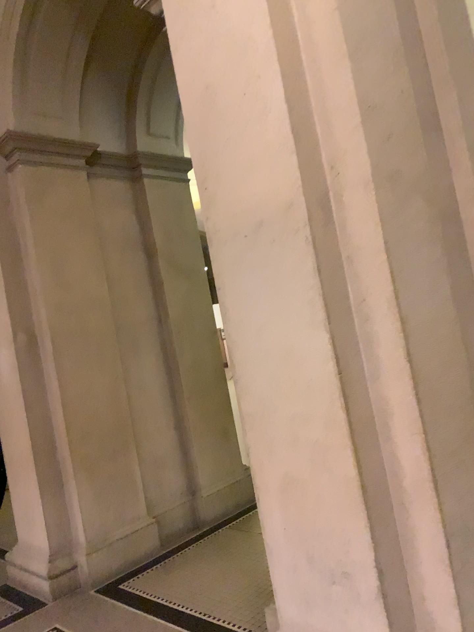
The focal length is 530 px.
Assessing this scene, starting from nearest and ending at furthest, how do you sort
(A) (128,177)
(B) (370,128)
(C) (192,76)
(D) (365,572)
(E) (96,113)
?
(D) (365,572) < (B) (370,128) < (C) (192,76) < (E) (96,113) < (A) (128,177)

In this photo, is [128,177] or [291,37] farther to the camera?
[128,177]

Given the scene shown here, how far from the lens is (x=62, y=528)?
3.67 meters

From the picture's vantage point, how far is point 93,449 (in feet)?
12.5

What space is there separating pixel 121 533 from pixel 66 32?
3658 millimetres

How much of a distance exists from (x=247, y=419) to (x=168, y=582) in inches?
74.4

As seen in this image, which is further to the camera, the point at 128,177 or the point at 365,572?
the point at 128,177

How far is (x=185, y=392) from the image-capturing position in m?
4.55

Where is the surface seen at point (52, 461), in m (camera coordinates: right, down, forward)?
(-1.31, 1.08, 3.74)

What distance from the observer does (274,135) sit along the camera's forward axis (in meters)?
1.98

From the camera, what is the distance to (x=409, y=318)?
2.08m

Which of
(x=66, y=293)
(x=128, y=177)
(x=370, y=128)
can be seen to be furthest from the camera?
(x=128, y=177)

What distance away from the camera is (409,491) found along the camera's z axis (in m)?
1.94

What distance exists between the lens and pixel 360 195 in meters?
1.96

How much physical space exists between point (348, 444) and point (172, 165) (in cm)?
359

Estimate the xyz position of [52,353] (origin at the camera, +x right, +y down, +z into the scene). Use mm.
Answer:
(-1308, 312, 3744)

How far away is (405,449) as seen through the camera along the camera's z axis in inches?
75.8

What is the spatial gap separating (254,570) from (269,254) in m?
2.35

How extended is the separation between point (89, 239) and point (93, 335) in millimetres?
759

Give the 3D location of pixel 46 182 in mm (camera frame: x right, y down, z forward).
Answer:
(-1403, -939, 3910)

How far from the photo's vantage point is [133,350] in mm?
4293

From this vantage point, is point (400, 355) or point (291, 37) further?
point (291, 37)

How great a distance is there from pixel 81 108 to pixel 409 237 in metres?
3.08
